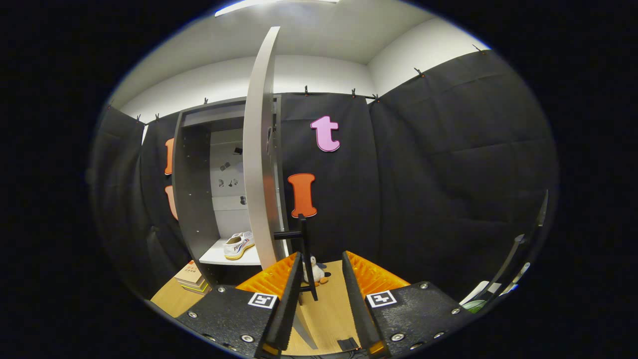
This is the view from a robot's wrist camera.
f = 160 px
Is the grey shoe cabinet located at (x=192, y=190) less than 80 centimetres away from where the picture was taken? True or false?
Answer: True
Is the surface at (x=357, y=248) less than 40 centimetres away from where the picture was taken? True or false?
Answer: False
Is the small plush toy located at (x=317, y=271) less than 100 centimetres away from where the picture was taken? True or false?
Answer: True
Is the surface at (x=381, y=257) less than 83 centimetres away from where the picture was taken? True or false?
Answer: False
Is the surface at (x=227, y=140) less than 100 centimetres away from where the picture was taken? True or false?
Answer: True
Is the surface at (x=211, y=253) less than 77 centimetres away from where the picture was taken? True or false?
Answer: True
